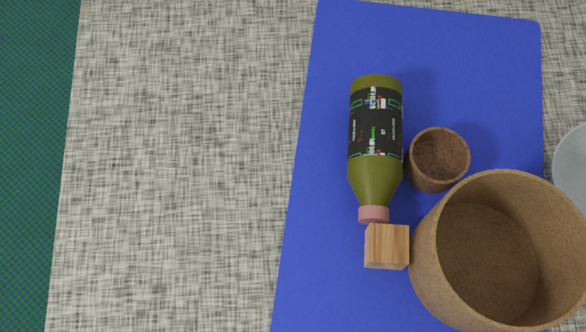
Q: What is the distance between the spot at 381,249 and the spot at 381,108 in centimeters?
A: 14 cm
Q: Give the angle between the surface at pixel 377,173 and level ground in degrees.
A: 27°
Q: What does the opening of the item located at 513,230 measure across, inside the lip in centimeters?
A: 13 cm
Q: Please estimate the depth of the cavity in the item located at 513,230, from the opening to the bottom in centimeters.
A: 10 cm
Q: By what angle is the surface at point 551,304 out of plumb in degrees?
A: 0°
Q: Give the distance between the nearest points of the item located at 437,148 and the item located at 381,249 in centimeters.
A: 5 cm
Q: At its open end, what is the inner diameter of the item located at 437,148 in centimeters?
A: 5 cm
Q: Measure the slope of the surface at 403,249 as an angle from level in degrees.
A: 0°
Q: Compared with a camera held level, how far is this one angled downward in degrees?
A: 71°
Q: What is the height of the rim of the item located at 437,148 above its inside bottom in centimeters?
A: 3 cm
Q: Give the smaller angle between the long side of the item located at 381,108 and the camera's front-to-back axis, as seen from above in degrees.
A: 5°
